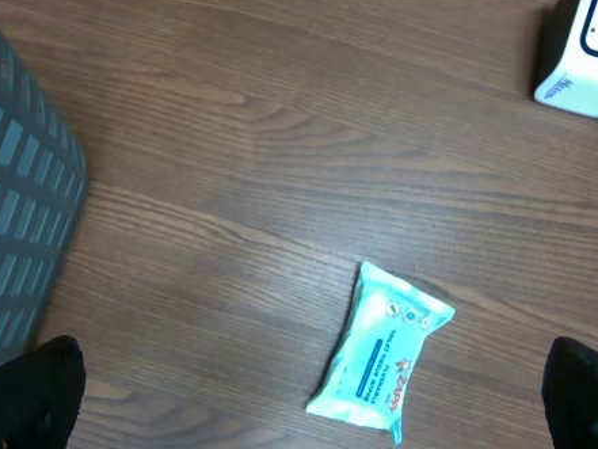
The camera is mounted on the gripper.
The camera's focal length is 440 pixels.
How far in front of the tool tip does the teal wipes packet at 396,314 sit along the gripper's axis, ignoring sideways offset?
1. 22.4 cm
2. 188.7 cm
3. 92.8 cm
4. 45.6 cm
1.
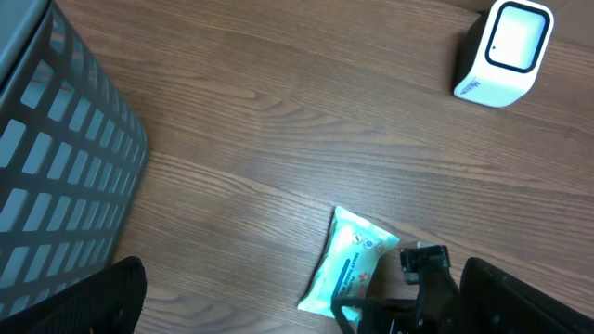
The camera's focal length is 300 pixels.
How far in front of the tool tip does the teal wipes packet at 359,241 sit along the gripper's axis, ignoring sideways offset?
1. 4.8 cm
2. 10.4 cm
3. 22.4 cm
3.
